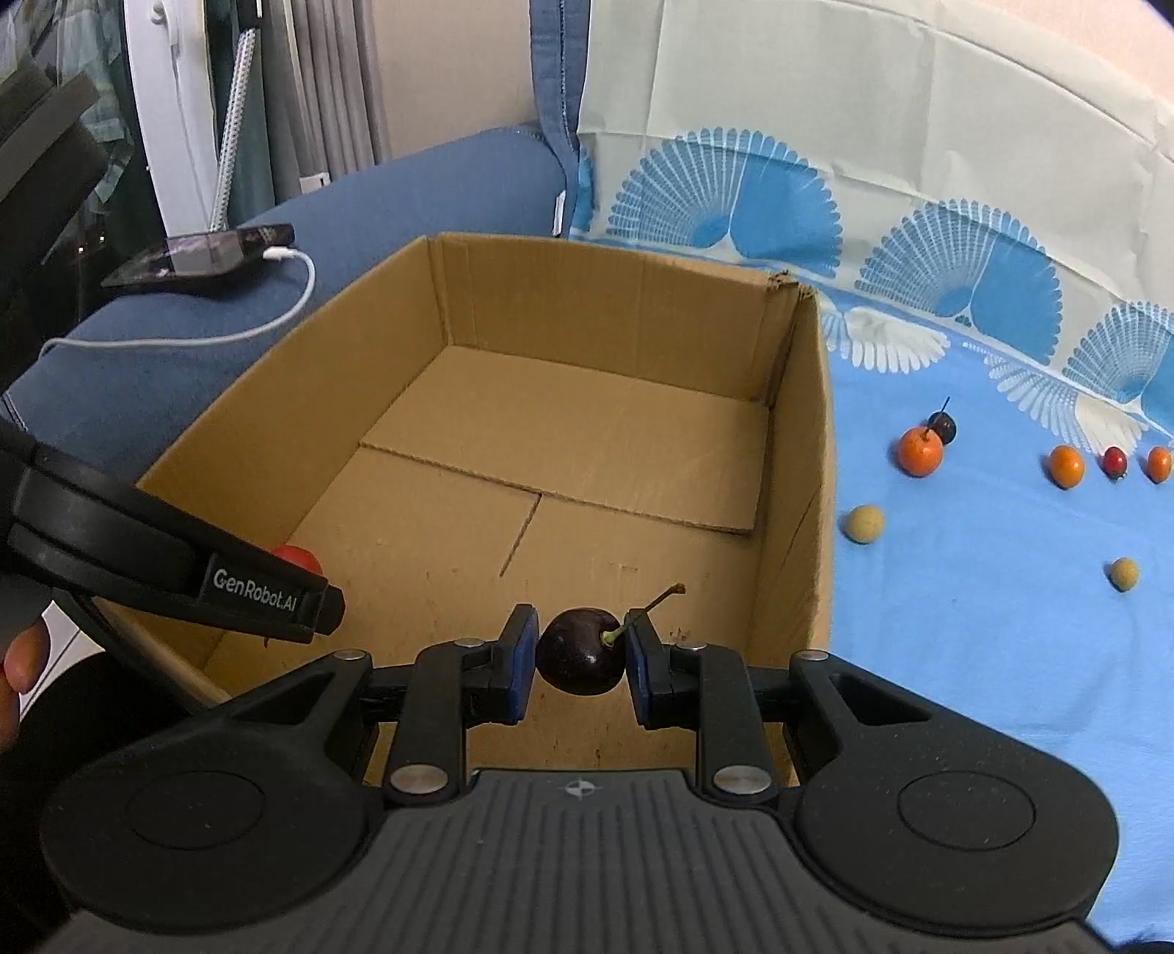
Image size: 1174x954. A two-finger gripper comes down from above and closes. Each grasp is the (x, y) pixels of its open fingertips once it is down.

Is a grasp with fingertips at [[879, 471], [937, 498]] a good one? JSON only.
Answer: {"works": false, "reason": "misses"}

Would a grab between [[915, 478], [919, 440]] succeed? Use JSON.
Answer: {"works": true}

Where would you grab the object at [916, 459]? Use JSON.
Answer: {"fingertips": [[892, 439], [946, 466]]}

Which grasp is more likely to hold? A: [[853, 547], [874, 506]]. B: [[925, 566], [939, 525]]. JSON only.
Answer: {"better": "A", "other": "misses"}

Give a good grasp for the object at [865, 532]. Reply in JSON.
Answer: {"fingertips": [[838, 517], [890, 532]]}

